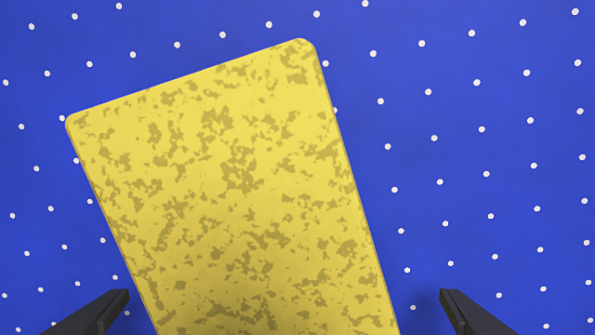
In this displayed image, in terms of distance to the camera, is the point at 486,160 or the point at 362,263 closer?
the point at 362,263

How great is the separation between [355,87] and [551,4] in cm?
6.4

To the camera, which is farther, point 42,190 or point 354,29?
point 42,190

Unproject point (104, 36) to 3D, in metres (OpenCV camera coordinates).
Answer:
(-0.064, -0.043, 0.146)

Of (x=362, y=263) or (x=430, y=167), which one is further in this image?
(x=430, y=167)

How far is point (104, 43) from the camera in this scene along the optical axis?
146 mm

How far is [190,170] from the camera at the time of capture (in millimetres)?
113

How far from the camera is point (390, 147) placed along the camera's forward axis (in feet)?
0.489

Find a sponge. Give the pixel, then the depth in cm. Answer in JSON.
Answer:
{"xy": [237, 201], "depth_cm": 11.5}

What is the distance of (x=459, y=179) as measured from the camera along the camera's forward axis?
0.150 metres

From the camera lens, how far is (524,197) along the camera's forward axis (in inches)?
5.93

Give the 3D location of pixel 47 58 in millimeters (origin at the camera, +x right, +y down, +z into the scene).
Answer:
(-84, -37, 148)

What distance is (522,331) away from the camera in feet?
0.537

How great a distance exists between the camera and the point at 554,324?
162mm

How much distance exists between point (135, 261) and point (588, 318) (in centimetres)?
15.8

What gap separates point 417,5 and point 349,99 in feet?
0.117

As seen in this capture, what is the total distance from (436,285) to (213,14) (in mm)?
122

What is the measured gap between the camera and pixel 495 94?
0.143 meters
